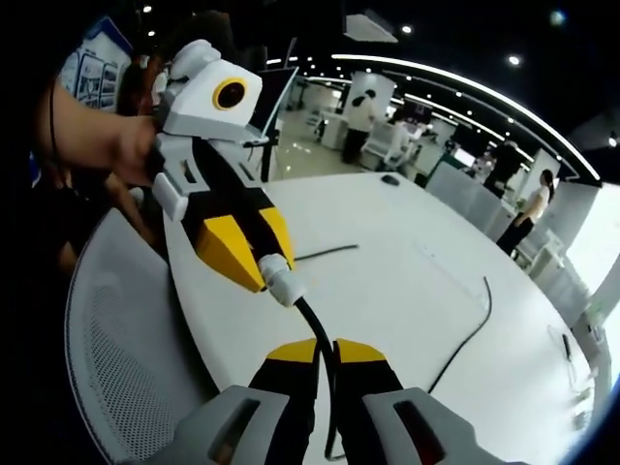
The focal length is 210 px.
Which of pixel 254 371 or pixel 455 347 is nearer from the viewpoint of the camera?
pixel 254 371

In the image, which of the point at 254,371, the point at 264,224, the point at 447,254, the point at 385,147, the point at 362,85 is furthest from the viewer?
the point at 362,85

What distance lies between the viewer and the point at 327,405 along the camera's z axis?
8.29 inches

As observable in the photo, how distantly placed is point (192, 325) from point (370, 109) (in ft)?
11.517

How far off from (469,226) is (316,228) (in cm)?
85.0

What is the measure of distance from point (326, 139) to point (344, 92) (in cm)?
224.2

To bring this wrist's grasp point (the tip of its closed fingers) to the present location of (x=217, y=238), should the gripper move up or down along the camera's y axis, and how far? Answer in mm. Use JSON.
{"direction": "up", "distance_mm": 63}

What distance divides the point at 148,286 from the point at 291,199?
1.486 ft

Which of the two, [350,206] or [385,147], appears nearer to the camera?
[350,206]

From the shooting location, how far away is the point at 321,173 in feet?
9.317

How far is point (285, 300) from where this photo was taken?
108mm

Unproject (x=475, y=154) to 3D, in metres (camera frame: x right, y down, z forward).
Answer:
(2.471, -1.374, 2.338)

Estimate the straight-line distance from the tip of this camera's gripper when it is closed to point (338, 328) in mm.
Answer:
206

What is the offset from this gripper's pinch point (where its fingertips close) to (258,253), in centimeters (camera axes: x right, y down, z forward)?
(-4.3, -5.4, 0.2)

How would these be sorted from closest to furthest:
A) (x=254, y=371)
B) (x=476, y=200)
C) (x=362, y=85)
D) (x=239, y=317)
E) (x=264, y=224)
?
(x=264, y=224)
(x=254, y=371)
(x=239, y=317)
(x=476, y=200)
(x=362, y=85)

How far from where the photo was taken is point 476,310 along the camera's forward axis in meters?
0.401

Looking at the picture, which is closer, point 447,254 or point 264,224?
point 264,224

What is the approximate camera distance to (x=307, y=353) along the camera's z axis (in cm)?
8.5

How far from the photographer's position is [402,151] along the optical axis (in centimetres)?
275.3

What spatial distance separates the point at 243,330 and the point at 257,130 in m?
0.555

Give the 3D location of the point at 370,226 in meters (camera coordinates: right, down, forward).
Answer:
(0.148, -0.043, 0.581)

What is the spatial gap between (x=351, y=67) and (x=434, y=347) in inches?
249.05

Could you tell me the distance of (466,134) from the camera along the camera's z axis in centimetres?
233.0

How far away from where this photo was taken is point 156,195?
0.316 ft

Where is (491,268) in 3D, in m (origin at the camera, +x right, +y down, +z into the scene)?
(0.672, 0.108, 0.585)

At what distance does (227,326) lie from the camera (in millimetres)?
269

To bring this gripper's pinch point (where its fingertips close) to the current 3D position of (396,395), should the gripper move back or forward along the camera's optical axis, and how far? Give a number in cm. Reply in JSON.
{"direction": "back", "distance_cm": 7.6}
